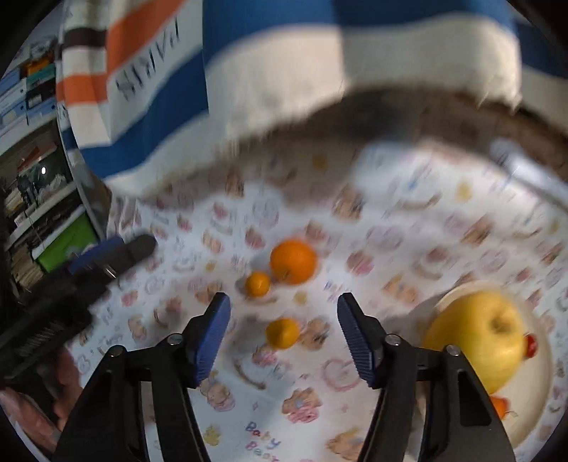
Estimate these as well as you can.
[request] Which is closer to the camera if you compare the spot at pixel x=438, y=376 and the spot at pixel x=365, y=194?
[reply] The spot at pixel x=438, y=376.
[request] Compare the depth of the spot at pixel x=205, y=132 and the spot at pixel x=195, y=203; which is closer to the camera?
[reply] The spot at pixel x=205, y=132.
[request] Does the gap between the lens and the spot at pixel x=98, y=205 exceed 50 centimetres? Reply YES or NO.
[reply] YES.
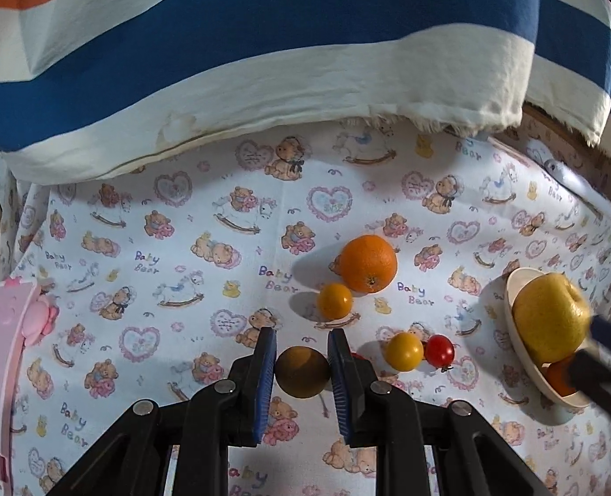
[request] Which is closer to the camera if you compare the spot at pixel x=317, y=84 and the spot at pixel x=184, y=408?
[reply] The spot at pixel x=184, y=408.
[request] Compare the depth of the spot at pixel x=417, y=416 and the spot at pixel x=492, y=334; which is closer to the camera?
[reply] The spot at pixel x=417, y=416.
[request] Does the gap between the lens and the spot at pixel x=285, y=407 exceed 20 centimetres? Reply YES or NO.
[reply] NO.
